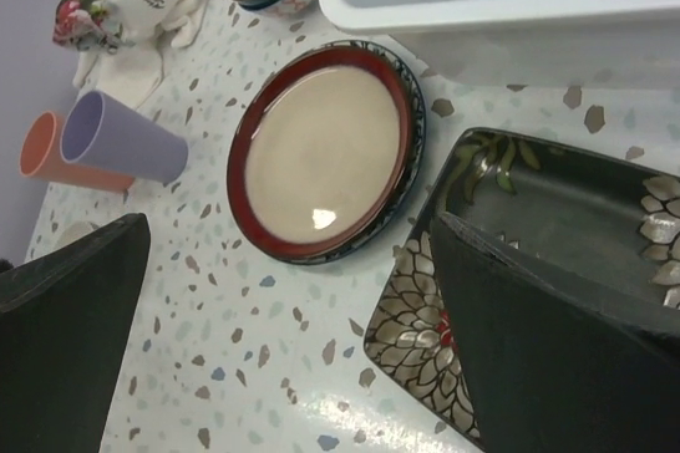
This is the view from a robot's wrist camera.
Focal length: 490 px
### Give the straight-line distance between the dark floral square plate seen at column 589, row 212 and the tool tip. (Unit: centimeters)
24.6 cm from the fingertips.

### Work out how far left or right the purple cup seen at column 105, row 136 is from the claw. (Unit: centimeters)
That's 19.5 cm left.

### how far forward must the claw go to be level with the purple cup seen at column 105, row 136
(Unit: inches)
Still 10.6 in.

